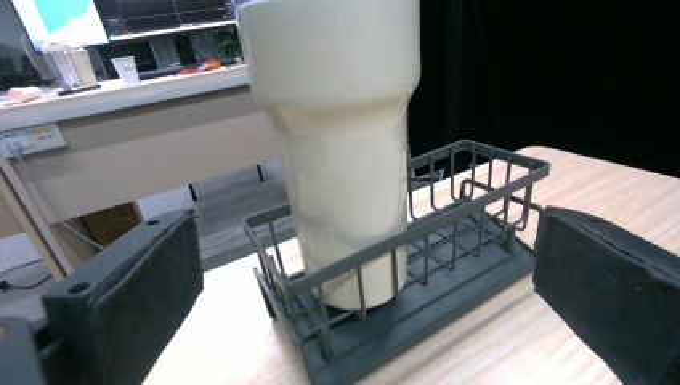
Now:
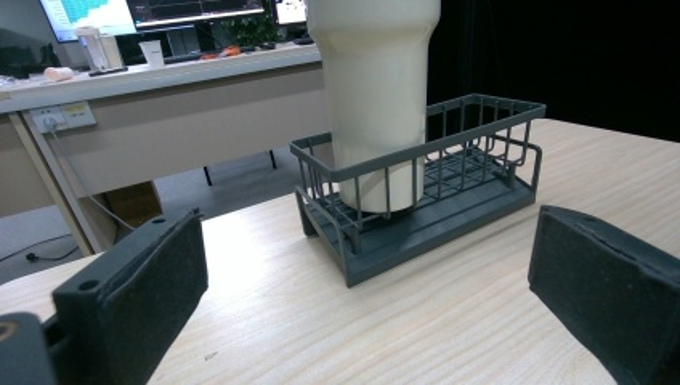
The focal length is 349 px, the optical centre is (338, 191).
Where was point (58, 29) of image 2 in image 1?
[36, 39]
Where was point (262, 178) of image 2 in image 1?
[249, 191]
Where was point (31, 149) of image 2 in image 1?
out of view
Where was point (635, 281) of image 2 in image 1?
on the gripper
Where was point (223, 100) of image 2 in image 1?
[203, 116]
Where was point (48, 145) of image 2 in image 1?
[15, 170]
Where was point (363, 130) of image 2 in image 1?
[327, 220]
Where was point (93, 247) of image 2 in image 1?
[69, 275]
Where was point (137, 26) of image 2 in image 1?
[111, 39]
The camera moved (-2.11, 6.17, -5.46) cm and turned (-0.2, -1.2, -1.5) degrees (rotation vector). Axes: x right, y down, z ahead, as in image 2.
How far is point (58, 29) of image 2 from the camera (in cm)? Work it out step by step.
Same point in image 1: (36, 39)
Lens distortion: small
With the camera's turn undone = (36, 39) rotated by (0.2, 1.2, 1.5) degrees = (52, 33)
Shift in x = 52 − 58 = -6 px, too small to triangulate
Depth ≈ 338.8 cm
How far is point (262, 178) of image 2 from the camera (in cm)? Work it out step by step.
Same point in image 1: (249, 191)
Lens distortion: small
With the camera's turn undone = (249, 191) rotated by (0.2, 1.2, 1.5) degrees = (257, 188)
Shift in y = 188 − 178 = 10 px
Pixels from centre = 188 − 191 = -3 px
Depth = (focal length × move down − pixels from centre × move ahead) / shift = (349 × 6.17 − (-3) × (-5.46)) / 10 = (2153.33 − 16.38) / 10 = 2136.95 / 10 = 213.7 cm
